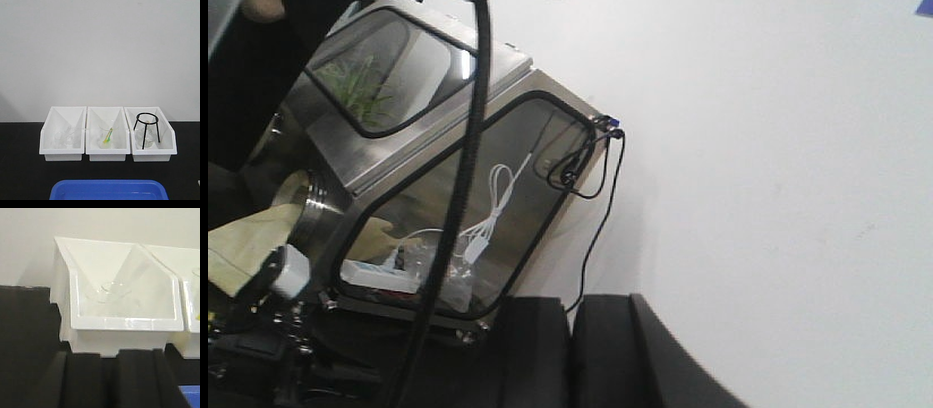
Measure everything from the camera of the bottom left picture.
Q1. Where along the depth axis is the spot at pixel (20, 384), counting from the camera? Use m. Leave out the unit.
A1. 0.482

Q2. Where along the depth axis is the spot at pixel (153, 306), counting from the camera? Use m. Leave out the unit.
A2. 0.590

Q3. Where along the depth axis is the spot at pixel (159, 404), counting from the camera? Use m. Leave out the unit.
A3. 0.088

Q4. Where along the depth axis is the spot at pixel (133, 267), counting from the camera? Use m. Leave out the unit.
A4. 0.690

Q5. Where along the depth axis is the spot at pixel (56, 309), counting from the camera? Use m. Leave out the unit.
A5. 0.687

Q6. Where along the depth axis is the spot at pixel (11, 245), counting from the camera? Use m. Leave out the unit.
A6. 0.738

